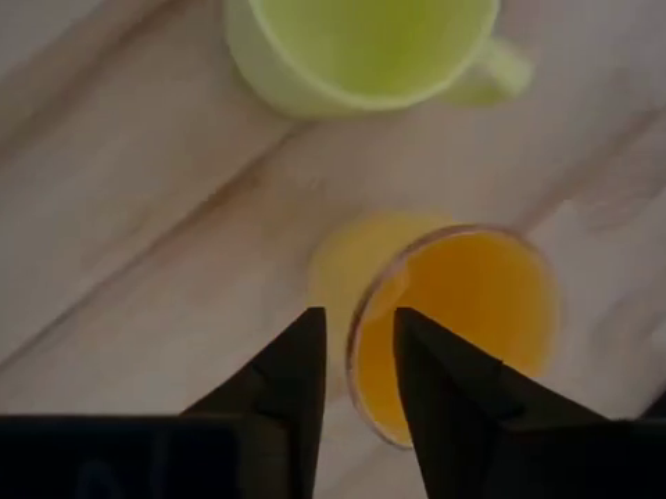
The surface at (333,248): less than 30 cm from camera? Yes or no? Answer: Yes.
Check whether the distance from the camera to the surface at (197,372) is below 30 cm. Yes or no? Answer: Yes.
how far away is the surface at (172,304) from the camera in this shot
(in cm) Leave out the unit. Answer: 22.4
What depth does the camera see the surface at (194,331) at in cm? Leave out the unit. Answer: 23.1
